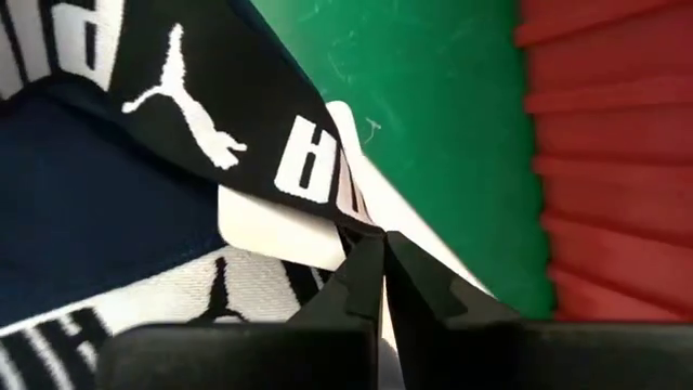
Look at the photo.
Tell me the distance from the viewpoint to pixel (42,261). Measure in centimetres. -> 10.3 cm.
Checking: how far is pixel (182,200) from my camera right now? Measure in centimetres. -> 11.7 cm.
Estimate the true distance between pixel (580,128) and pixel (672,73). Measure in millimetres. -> 41 mm.
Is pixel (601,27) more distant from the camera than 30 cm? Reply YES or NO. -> NO.
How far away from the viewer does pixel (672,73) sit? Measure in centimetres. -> 12.5 cm.
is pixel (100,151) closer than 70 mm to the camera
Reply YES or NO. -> NO.
